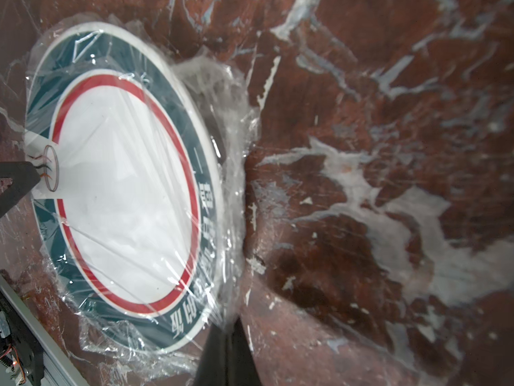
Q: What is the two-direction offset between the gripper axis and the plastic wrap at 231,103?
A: Right by 2 mm, up by 75 mm.
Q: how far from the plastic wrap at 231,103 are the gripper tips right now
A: 89 mm.
